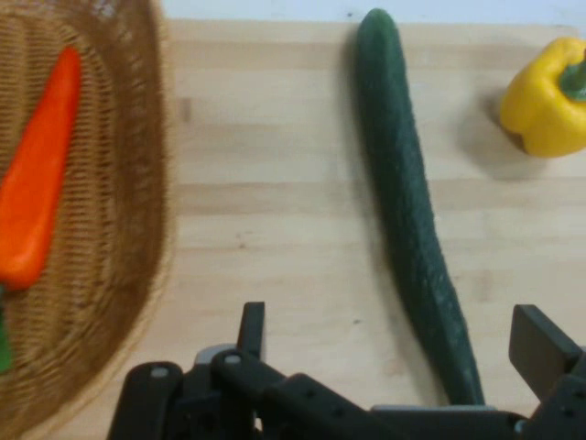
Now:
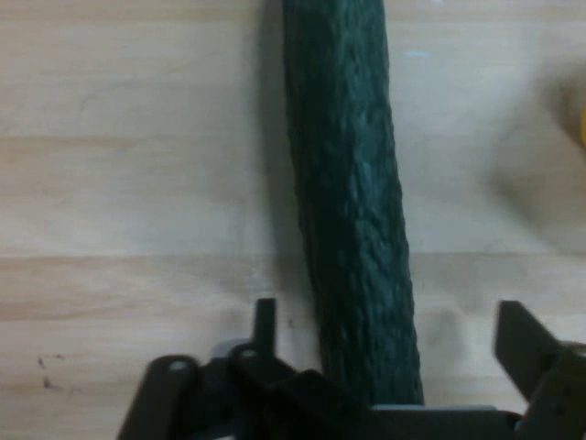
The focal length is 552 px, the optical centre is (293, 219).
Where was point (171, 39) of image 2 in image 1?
[297, 78]
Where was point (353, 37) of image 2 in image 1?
[394, 69]
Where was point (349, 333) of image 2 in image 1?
[402, 199]
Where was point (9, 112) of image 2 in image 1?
[219, 112]
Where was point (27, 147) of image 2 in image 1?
[229, 128]
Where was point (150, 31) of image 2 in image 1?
[286, 74]
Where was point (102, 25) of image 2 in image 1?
[262, 71]
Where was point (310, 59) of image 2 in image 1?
[375, 80]
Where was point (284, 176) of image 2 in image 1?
[356, 142]
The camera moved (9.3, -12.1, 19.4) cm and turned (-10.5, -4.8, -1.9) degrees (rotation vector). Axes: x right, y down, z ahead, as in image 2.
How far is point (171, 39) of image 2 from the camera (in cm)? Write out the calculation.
Same point in image 1: (297, 78)
Lens distortion: small
Without the rotation = (297, 78) rotated by (10.5, 4.8, 1.9) degrees = (352, -36)
Disparity in x = 352 − 171 = 181 px
Pixels from centre = 352 − 293 = 59 px
Depth = (focal length × move right − pixels from centre × move ahead) / disparity = (552 × 9.3 − 59 × 19.4) / 181 = (5133.6 − 1144.6) / 181 = 3989 / 181 = 22.0 cm
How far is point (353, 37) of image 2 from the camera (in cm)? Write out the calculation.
Same point in image 1: (394, 69)
Lens distortion: small
Without the rotation = (394, 69) rotated by (10.5, 4.8, 1.9) degrees = (459, -46)
Disparity in x = 459 − 353 = 106 px
Pixels from centre = 459 − 293 = 166 px
Depth = (focal length × move right − pixels from centre × move ahead) / disparity = (552 × 9.3 − 166 × 19.4) / 106 = (5133.6 − 3220.4) / 106 = 1913.2 / 106 = 18.0 cm
